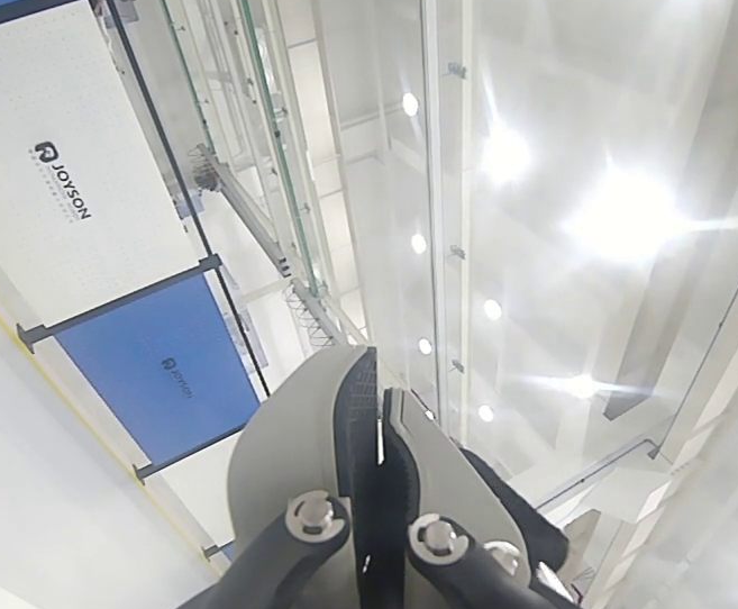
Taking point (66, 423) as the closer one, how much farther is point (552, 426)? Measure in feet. about 8.3 ft
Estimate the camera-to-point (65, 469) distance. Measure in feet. about 9.7 ft
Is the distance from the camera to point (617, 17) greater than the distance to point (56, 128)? yes
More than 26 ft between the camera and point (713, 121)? no
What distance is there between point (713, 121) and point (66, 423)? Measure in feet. about 14.8 ft
